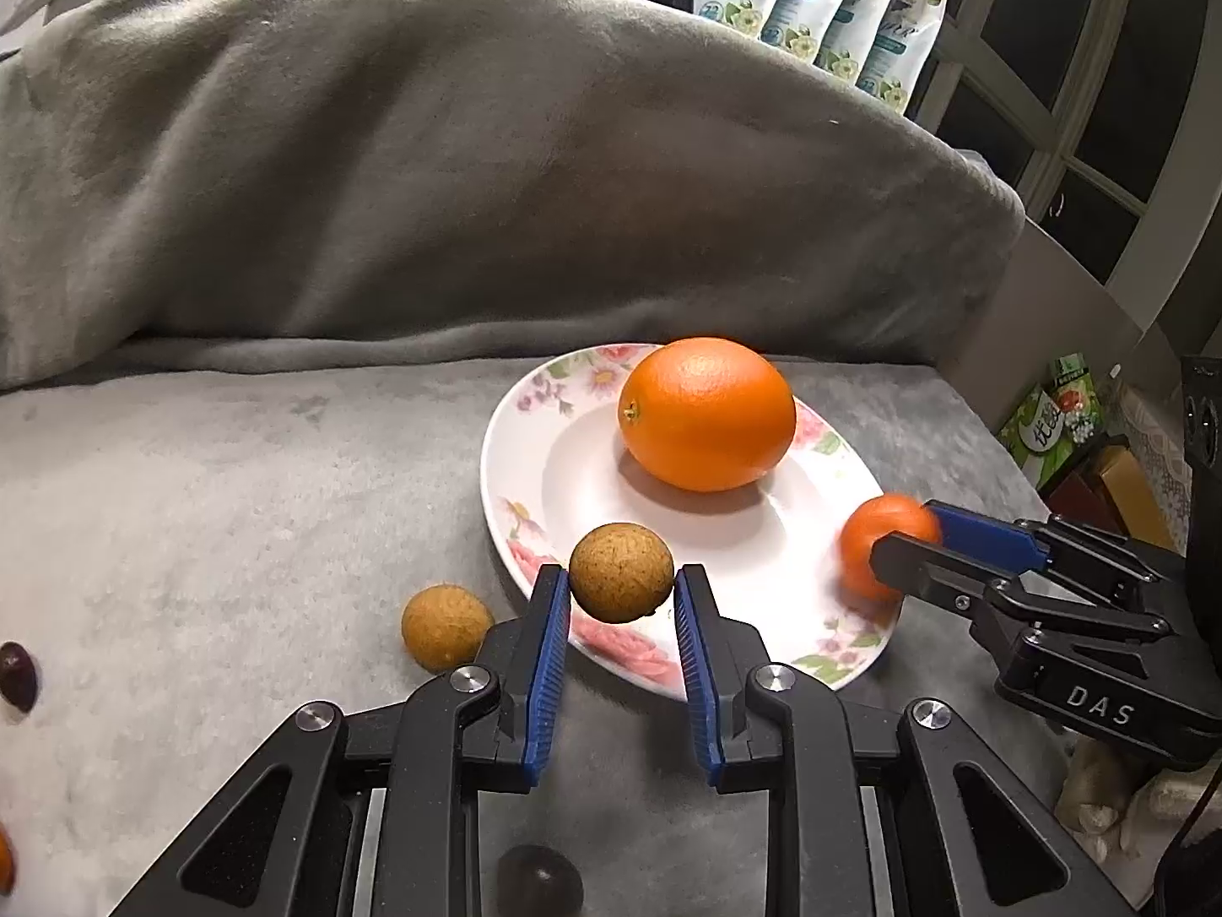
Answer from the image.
Which would less easily pass through a narrow gap, the small tan round fruit @ (x=620, y=561) or the tangerine @ (x=705, y=409)? Return JSON.
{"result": "the tangerine"}
If someone assumed the tangerine @ (x=705, y=409) was exactly as large as the small tan round fruit @ (x=620, y=561), would they underestimate or overestimate the size of the tangerine @ (x=705, y=409)? Return JSON.
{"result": "underestimate"}
Suppose we store range-from-camera for the tangerine @ (x=705, y=409) and the small tan round fruit @ (x=620, y=561). Which gets the maximum of the two ranges, the tangerine @ (x=705, y=409) or the small tan round fruit @ (x=620, y=561)? Return JSON.
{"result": "the tangerine"}
Using top-left origin pixel coordinates, which of the tangerine @ (x=705, y=409) or the small tan round fruit @ (x=620, y=561) has the maximum vertical coordinate? Return JSON.
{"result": "the small tan round fruit"}
